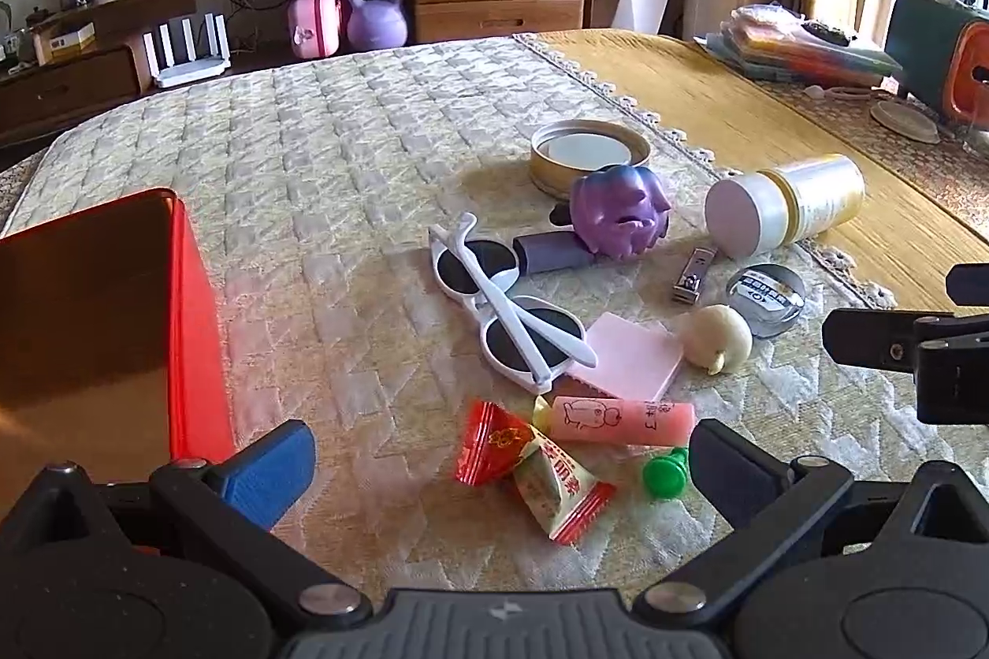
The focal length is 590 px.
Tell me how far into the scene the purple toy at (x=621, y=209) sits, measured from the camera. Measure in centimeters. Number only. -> 27.8
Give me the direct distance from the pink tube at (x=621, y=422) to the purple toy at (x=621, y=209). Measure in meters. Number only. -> 0.114
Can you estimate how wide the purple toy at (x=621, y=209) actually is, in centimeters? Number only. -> 4.9
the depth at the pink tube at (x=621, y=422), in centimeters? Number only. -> 20.3
